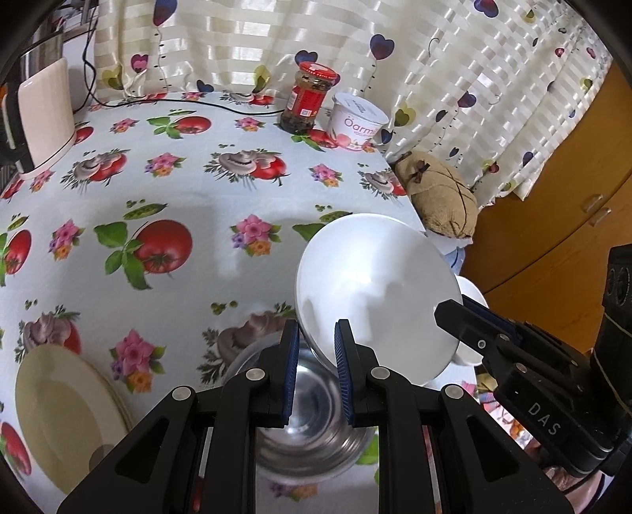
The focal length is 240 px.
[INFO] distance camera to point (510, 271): 71.7 cm
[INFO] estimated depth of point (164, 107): 33.2 cm
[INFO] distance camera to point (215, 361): 18.8 cm
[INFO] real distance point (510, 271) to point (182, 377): 103.5 cm
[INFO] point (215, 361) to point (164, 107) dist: 46.5 cm
